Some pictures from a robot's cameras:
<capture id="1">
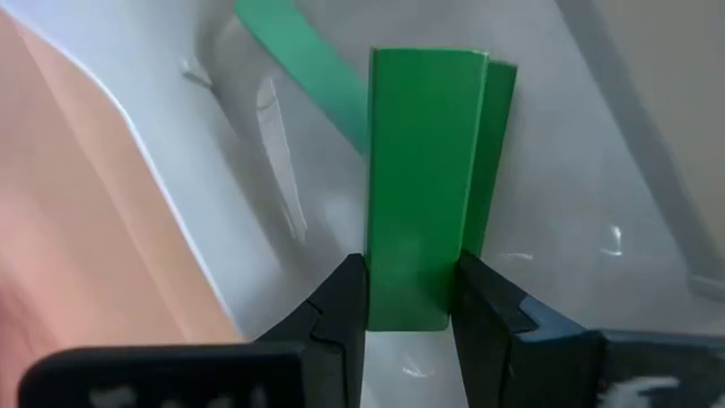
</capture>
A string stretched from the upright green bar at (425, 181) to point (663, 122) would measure 4 inches.
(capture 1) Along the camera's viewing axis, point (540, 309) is 3 inches out.
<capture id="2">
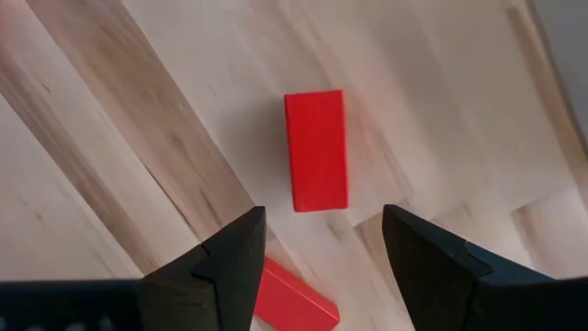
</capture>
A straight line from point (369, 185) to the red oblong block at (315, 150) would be 2 inches long.
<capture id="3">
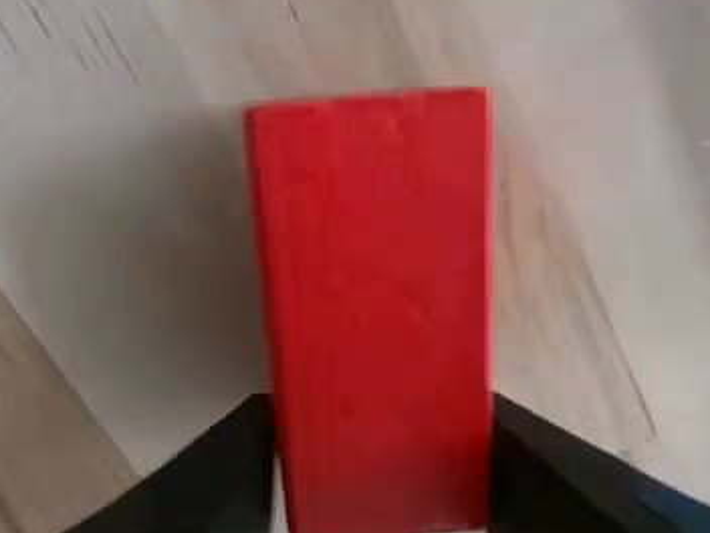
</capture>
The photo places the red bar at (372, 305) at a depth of 3 inches.
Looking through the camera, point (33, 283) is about 4 inches away.
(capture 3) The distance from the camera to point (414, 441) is 3 inches.
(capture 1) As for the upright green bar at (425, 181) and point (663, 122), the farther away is point (663, 122).
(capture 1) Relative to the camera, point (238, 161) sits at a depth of 5 inches.
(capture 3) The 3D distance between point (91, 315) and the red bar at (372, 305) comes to 2 inches.
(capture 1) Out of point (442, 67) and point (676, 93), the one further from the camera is point (676, 93).
